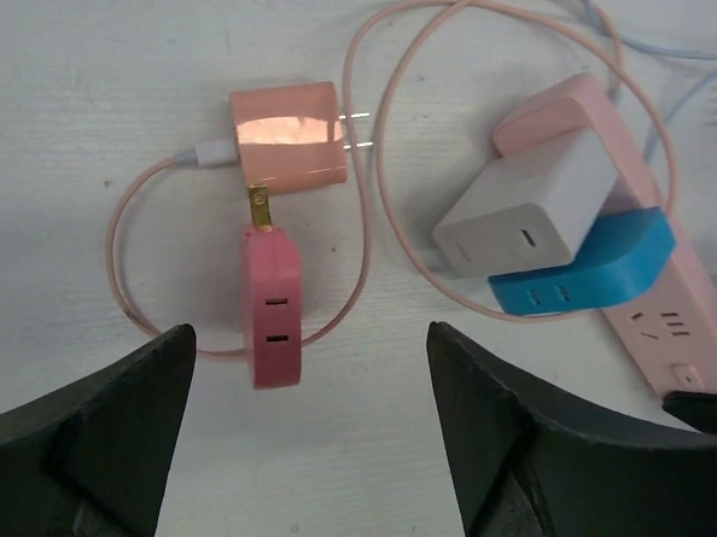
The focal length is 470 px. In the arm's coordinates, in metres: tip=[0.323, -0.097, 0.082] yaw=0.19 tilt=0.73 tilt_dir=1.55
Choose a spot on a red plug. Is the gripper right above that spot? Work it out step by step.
Red plug: at (273, 308)
Going straight down, the gripper lands at: (308, 321)
Offset right in the image ≈ -0.011 m
Offset up in the image ≈ 0.005 m
Image right, in the arm's axes = (cos(yaw), sin(yaw)) = (cos(0.19), sin(0.19)) = (0.982, 0.189)
Image up, in the arm's axes = (-sin(yaw), cos(yaw)) = (-0.189, 0.982)
Move = offset right × image right + offset up × image up = -0.011 × (0.982, 0.189) + 0.005 × (-0.189, 0.982) = (-0.012, 0.003) m
New position = tip + move = (0.323, -0.097) + (-0.012, 0.003) = (0.311, -0.094) m
Length of the move = √((-0.012)² + 0.003²) = 0.012 m
Lined up (within 0.02 m)? 0.012 < 0.02, so yes
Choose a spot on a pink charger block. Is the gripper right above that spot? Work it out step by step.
Pink charger block: at (289, 138)
Going straight down, the gripper lands at: (308, 321)
Offset right in the image ≈ -0.002 m
Offset up in the image ≈ 0.064 m
Image right, in the arm's axes = (cos(yaw), sin(yaw)) = (cos(0.19), sin(0.19)) = (0.982, 0.189)
Image up, in the arm's axes = (-sin(yaw), cos(yaw)) = (-0.189, 0.982)
Move = offset right × image right + offset up × image up = -0.002 × (0.982, 0.189) + 0.064 × (-0.189, 0.982) = (-0.014, 0.062) m
New position = tip + move = (0.323, -0.097) + (-0.014, 0.062) = (0.309, -0.035) m
Length of the move = √((-0.014)² + 0.062²) = 0.064 m
Lined up (within 0.02 m)? 0.064 ≥ 0.02, so no
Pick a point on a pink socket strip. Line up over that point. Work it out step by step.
Pink socket strip: at (657, 308)
Going straight down, the gripper lands at: (308, 321)
Offset right in the image ≈ 0.177 m
Offset up in the image ≈ -0.012 m, after correcting for the viewing angle (in raw pixels, the point is above the landing spot)
Image right, in the arm's axes = (cos(yaw), sin(yaw)) = (cos(0.19), sin(0.19)) = (0.982, 0.189)
Image up, in the arm's axes = (-sin(yaw), cos(yaw)) = (-0.189, 0.982)
Move = offset right × image right + offset up × image up = 0.177 × (0.982, 0.189) + (-0.012) × (-0.189, 0.982) = (0.176, 0.022) m
New position = tip + move = (0.323, -0.097) + (0.176, 0.022) = (0.499, -0.075) m
Length of the move = √(0.176² + 0.022²) = 0.177 m
Lined up before the move (within 0.02 m)? 0.177 ≥ 0.02, so no
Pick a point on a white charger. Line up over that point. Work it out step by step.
White charger: at (524, 216)
Going straight down, the gripper lands at: (308, 321)
Offset right in the image ≈ 0.078 m
Offset up in the image ≈ 0.035 m
Image right, in the arm's axes = (cos(yaw), sin(yaw)) = (cos(0.19), sin(0.19)) = (0.982, 0.189)
Image up, in the arm's axes = (-sin(yaw), cos(yaw)) = (-0.189, 0.982)
Move = offset right × image right + offset up × image up = 0.078 × (0.982, 0.189) + 0.035 × (-0.189, 0.982) = (0.070, 0.049) m
New position = tip + move = (0.323, -0.097) + (0.070, 0.049) = (0.393, -0.048) m
Length of the move = √(0.070² + 0.049²) = 0.085 m
Lined up before the move (within 0.02 m)? 0.085 ≥ 0.02, so no
